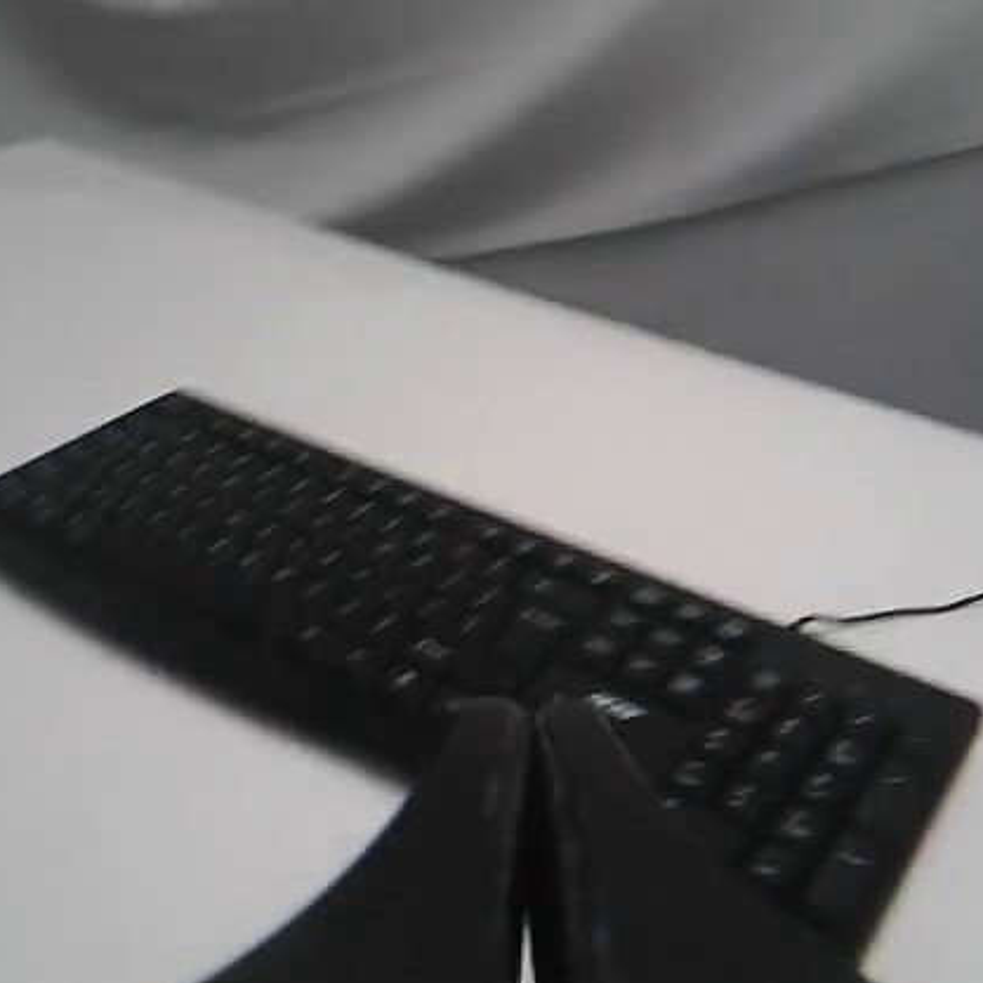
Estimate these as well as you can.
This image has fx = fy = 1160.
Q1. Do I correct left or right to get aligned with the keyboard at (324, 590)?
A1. left

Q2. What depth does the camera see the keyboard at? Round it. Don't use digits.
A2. forty-seven centimetres

